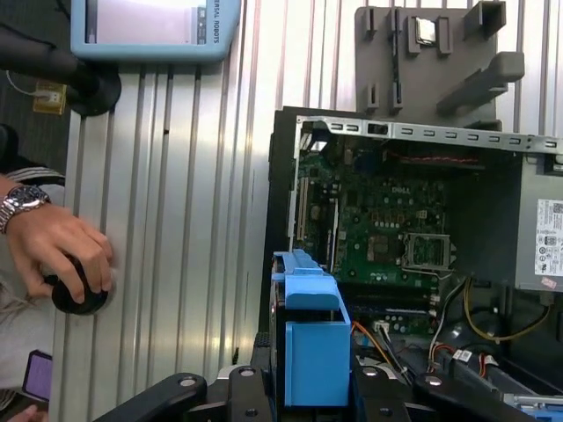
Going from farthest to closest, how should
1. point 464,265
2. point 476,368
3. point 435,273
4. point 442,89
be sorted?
point 442,89, point 435,273, point 464,265, point 476,368

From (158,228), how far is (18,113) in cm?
124.4

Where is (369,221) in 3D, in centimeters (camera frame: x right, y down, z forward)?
(12.5, 1.0, 48.9)

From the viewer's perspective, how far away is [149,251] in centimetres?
49.8

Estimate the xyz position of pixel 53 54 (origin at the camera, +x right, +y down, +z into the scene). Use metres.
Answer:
(-0.276, -0.195, 0.421)

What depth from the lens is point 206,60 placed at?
47.5 cm

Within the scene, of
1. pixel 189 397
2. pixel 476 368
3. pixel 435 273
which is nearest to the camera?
pixel 189 397

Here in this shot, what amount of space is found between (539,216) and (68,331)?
607 mm

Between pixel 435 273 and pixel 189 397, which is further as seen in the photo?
pixel 435 273

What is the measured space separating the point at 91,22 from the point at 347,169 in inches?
15.98

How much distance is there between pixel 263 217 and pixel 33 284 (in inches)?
12.22

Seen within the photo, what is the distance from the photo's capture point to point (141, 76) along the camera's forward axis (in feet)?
1.66

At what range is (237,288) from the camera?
50.1 centimetres

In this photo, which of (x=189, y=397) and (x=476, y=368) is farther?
(x=476, y=368)

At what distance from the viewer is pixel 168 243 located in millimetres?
499

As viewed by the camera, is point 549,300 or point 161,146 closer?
point 549,300

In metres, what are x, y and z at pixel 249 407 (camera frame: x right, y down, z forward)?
(-0.008, 0.051, 0.092)

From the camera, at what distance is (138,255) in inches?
19.55

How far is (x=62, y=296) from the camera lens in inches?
17.28

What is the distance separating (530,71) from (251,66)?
1.384 feet

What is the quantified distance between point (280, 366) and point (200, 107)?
45.9 centimetres

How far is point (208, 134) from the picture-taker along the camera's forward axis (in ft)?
1.66

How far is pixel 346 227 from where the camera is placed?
0.49m
